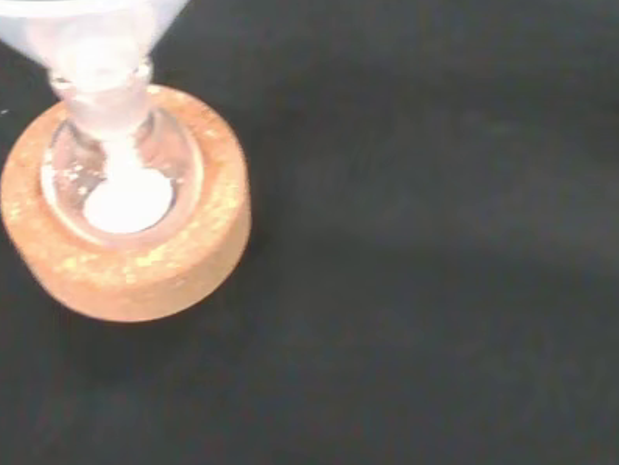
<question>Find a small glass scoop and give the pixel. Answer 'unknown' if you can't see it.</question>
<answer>unknown</answer>
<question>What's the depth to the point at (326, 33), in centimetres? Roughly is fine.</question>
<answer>The point at (326, 33) is at a depth of 39 centimetres.</answer>
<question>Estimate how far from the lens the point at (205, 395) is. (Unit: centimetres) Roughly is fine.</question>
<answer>Measured from the camera, the point at (205, 395) is 32 centimetres away.</answer>
